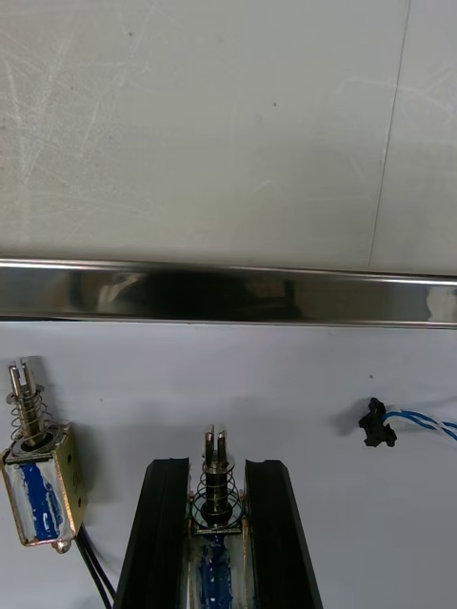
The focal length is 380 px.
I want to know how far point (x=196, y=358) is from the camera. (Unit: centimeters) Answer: roughly 11.1 centimeters
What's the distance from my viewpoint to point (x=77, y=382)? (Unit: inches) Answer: roughly 4.3 inches
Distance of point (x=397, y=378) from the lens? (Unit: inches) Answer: roughly 4.8 inches
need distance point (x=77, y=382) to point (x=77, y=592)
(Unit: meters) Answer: roughly 0.085 meters
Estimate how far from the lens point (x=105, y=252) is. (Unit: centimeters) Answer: roughly 10.0 centimeters
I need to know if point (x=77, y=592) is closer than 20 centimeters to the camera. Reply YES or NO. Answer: YES
